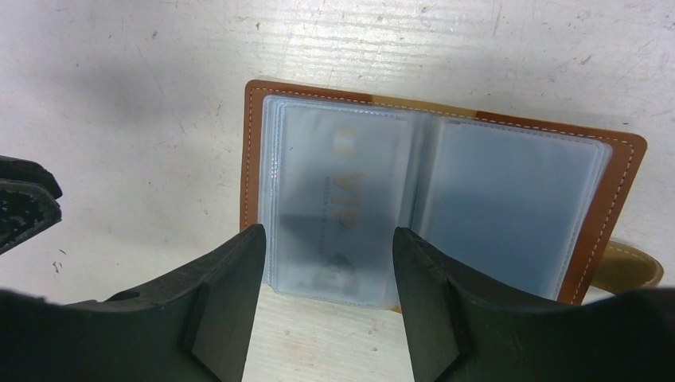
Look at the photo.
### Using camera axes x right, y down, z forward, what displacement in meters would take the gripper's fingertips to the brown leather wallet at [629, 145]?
(0.118, -0.036, -0.017)

